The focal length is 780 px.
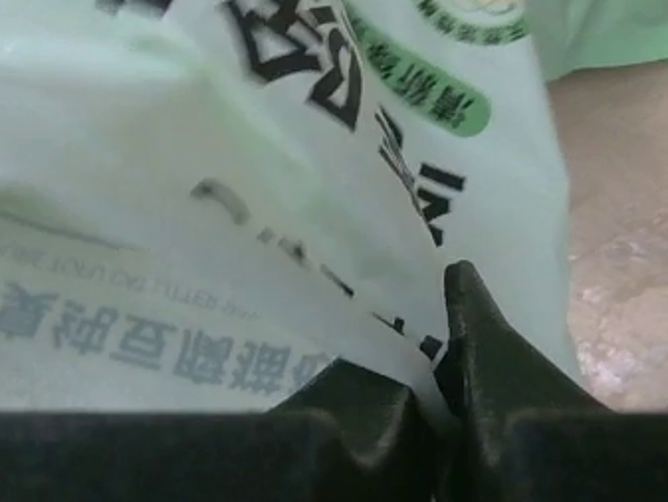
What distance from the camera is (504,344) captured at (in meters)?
0.10

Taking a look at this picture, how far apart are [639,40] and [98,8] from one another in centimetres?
19.2

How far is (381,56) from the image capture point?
0.17 meters

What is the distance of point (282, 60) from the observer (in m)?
0.11

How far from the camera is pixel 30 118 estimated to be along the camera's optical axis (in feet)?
0.32

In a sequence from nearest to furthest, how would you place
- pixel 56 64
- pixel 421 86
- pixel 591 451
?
pixel 591 451, pixel 56 64, pixel 421 86

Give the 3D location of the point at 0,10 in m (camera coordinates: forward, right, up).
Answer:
(0.101, -0.041, 0.030)

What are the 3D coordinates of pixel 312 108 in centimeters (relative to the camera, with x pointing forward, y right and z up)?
(11.2, -0.3, 2.0)

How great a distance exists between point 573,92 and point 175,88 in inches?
7.49

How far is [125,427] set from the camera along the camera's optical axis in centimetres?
3.7

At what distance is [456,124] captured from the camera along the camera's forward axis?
17.4 cm

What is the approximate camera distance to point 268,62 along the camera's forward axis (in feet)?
0.36

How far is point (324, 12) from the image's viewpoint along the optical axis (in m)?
0.12

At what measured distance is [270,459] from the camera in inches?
1.38

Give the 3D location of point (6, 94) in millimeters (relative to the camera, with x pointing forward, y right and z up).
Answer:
(99, -39, 19)

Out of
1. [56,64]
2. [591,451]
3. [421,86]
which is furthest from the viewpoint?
[421,86]

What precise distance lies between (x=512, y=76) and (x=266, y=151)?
0.08 metres

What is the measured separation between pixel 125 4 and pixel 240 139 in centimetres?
2.2

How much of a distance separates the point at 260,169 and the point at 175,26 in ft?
0.07

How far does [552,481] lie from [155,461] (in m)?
0.02

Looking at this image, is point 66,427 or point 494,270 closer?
point 66,427

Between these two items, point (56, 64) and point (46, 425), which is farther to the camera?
point (56, 64)

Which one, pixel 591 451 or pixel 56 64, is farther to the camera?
pixel 56 64
